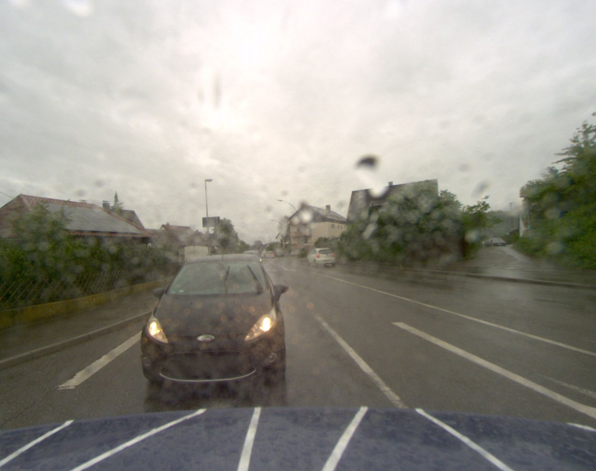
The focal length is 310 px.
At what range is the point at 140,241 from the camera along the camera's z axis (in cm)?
1865

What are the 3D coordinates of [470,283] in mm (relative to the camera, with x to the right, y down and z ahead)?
(6660, 1948, 13361)

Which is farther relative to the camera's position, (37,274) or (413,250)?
(413,250)

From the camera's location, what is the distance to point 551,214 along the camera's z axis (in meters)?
26.1

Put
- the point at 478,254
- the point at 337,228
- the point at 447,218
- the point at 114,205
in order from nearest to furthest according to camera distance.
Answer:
the point at 447,218 → the point at 478,254 → the point at 114,205 → the point at 337,228

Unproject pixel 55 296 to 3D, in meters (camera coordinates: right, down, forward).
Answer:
(-6.09, 1.51, 7.06)

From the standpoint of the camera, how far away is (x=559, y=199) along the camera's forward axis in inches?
974

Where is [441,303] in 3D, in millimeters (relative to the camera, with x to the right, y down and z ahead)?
(3874, 1896, 9193)

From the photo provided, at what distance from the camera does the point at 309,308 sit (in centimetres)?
860

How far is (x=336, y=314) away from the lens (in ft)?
25.6

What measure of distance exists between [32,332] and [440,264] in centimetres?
2098

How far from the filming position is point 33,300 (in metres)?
6.27

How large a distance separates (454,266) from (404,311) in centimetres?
1297

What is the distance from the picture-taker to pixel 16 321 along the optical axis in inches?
230

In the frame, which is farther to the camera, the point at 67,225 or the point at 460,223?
the point at 460,223

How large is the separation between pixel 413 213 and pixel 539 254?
675 cm

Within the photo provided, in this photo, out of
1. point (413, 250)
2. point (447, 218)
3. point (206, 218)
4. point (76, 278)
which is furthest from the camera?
point (206, 218)

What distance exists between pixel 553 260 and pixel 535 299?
30.7 feet

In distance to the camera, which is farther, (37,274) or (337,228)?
(337,228)

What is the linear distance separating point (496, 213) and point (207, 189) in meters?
34.3

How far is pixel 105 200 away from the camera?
46.8 m

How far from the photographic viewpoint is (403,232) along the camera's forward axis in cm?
2267

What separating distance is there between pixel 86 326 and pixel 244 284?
427cm
